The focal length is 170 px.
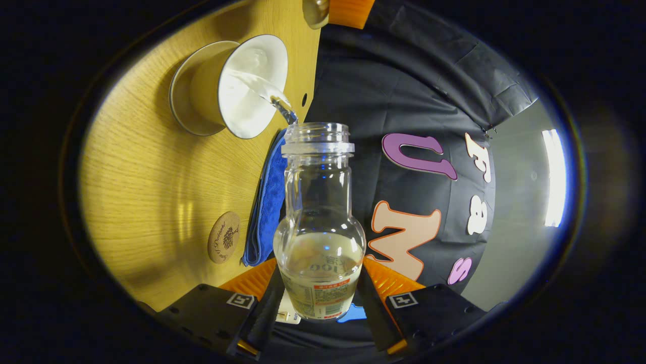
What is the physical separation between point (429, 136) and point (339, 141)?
2.633ft

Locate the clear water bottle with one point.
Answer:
(320, 217)

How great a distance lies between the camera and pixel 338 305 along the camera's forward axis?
0.314ft

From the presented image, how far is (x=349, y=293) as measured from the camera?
98 millimetres

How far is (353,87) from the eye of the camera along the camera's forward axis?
637 mm

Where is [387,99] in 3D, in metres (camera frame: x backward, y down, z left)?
(-0.642, -0.478, -0.318)

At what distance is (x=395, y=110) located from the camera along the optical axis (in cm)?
64.8

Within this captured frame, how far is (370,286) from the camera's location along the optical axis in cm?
8.6

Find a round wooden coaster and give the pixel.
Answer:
[223, 237]

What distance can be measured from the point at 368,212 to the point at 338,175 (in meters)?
0.514

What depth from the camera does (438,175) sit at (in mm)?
612

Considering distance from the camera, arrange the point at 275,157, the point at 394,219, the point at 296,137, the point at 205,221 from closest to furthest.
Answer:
the point at 296,137 → the point at 205,221 → the point at 275,157 → the point at 394,219

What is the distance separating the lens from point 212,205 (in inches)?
7.51

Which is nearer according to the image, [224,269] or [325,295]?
[325,295]

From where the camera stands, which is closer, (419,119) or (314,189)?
(314,189)

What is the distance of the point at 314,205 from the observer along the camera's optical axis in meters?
0.091

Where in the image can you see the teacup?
(237, 86)

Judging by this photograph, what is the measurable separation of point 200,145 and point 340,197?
0.164 metres

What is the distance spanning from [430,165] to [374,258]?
496 mm

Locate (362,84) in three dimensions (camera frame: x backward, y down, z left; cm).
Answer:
(-62.4, -55.6, -19.0)
